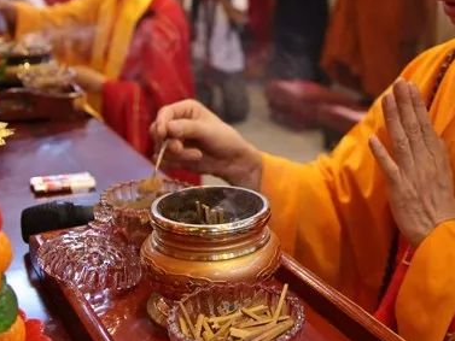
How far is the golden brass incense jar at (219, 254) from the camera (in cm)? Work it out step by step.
Opposite edges: (140, 255), (281, 255)
True size ≈ 16.9 cm
Size in pixels = 281 - 140 = 141 px
Focal length ≈ 820 px
Depth = focal length * true size / size in pixels = 820 * 16.9 / 141 = 98.3 cm
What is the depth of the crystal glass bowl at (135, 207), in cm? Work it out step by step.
Opposite edges: (160, 172), (113, 234)
True size ≈ 11.6 cm
Size in pixels = sqrt((160 - 113)^2 + (234 - 172)^2) = 78 px
Depth = focal length * true size / size in pixels = 820 * 11.6 / 78 = 121.9 cm
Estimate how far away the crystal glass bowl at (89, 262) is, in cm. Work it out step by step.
Opposite edges: (35, 258), (140, 258)
True size ≈ 14.3 cm
Size in pixels = 140 - 35 = 105 px
Depth = focal length * true size / size in pixels = 820 * 14.3 / 105 = 111.7 cm
